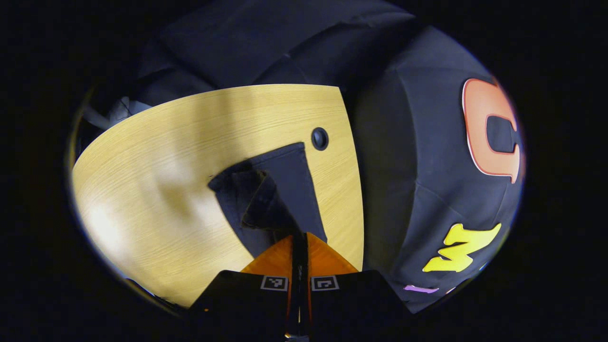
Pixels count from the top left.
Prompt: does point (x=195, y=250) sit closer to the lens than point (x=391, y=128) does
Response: yes

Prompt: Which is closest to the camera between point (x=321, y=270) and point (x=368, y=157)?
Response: point (x=321, y=270)

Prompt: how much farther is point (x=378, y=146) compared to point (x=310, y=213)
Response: about 8.0cm

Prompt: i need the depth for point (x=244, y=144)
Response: about 21.9cm

